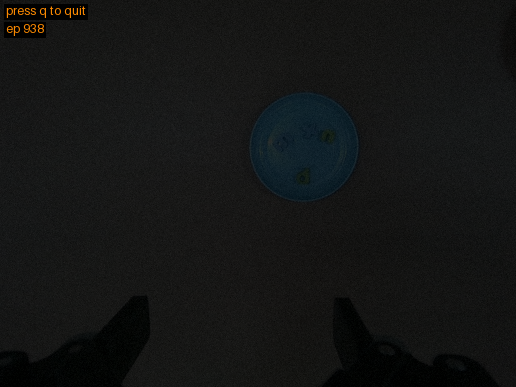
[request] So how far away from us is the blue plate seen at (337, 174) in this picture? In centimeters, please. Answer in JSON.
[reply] {"answer_cm": 58.8}
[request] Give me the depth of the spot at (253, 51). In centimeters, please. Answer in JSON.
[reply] {"answer_cm": 58.0}
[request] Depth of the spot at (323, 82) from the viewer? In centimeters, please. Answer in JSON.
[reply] {"answer_cm": 58.0}
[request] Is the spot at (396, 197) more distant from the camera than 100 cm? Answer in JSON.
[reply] {"answer": false}
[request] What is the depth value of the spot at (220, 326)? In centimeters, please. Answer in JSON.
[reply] {"answer_cm": 65.2}
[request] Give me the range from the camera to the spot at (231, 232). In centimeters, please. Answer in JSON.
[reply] {"answer_cm": 62.5}
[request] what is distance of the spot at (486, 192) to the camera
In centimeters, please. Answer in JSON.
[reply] {"answer_cm": 58.8}
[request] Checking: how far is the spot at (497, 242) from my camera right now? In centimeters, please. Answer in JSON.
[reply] {"answer_cm": 59.8}
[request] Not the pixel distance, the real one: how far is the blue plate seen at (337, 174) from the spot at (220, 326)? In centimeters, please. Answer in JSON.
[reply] {"answer_cm": 39.1}
